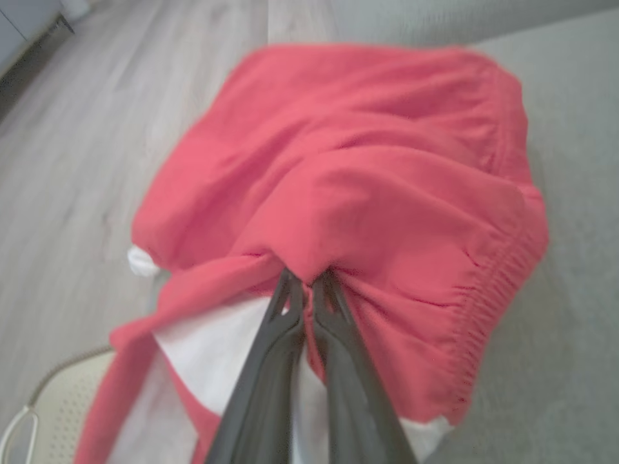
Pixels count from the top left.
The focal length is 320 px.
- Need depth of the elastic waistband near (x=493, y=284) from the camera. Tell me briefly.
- The distance between the lens and the elastic waistband near (x=493, y=284) is 10.7 cm.
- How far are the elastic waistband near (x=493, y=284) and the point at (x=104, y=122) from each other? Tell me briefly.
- The elastic waistband near (x=493, y=284) and the point at (x=104, y=122) are 159.8 cm apart.
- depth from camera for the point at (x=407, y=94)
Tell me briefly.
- In camera coordinates, the point at (x=407, y=94) has a depth of 15.9 cm.
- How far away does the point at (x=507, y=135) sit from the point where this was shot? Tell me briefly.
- The depth of the point at (x=507, y=135) is 14.1 cm.
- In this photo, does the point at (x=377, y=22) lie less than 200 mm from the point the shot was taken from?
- No
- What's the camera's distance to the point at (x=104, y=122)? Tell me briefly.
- The camera sees the point at (x=104, y=122) at a depth of 131.8 cm.
